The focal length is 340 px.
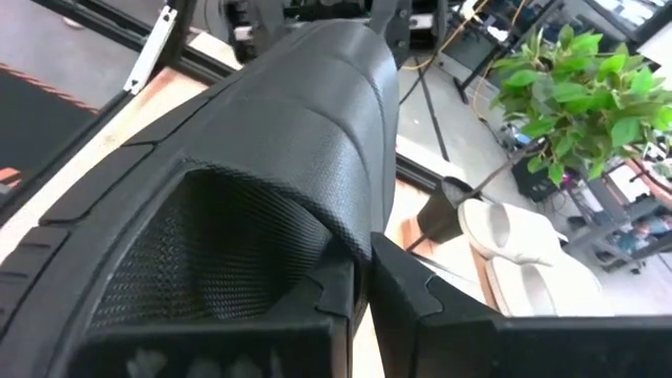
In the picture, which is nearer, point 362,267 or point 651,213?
point 362,267

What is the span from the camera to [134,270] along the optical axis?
0.07m

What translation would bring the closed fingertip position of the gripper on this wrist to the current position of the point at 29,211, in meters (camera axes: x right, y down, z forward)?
(-0.334, 0.008, 0.250)

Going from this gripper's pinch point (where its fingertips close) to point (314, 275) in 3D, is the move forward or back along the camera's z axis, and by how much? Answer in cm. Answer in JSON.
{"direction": "back", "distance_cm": 3.3}

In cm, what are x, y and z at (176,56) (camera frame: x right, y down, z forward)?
(-28.6, -23.7, 61.7)

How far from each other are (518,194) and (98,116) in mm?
3677

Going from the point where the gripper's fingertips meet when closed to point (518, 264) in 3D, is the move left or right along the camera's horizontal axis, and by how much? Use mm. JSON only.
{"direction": "right", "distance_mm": 229}

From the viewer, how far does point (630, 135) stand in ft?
1.36

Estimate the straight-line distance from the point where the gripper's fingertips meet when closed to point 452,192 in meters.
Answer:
0.59

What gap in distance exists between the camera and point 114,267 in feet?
0.23

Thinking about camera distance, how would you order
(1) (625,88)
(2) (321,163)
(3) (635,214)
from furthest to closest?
(3) (635,214)
(1) (625,88)
(2) (321,163)

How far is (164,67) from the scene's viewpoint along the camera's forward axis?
0.62 metres

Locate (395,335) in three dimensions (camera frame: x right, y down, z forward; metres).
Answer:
(0.013, 0.032, 0.072)

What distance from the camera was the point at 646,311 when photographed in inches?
117.34

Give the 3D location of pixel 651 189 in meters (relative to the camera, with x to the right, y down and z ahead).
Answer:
(2.686, 0.022, 2.869)

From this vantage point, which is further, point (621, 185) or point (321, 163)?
point (621, 185)

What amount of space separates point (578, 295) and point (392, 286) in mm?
470

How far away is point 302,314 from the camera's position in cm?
6.1

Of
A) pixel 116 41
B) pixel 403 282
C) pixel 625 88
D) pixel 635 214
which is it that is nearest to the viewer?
pixel 403 282

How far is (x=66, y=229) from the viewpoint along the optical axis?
0.07 m

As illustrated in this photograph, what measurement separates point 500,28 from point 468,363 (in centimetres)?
526.6

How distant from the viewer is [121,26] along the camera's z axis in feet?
2.02

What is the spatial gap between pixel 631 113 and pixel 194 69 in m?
0.67

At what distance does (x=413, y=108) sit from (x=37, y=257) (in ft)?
12.06

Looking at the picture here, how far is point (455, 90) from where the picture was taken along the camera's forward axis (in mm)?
4711

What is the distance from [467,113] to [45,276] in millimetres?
4714

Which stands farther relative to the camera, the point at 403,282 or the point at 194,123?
the point at 194,123
